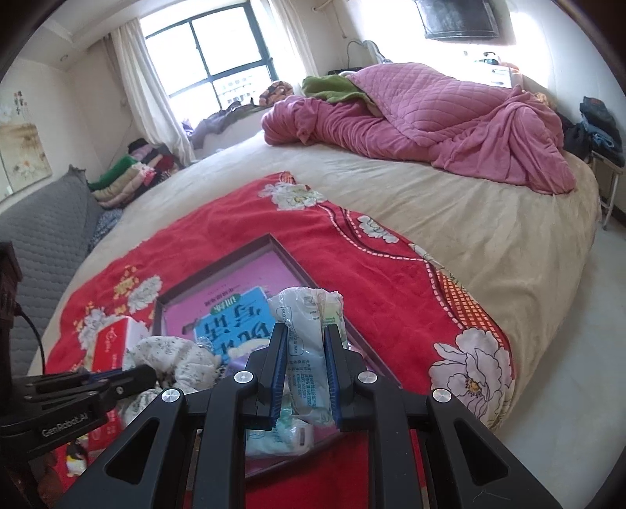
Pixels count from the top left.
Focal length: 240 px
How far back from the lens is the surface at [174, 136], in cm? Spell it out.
two hundred one centimetres

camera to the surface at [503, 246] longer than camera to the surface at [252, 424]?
yes

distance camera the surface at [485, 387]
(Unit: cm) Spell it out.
sixteen centimetres

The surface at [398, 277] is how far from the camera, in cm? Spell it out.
twenty-eight centimetres

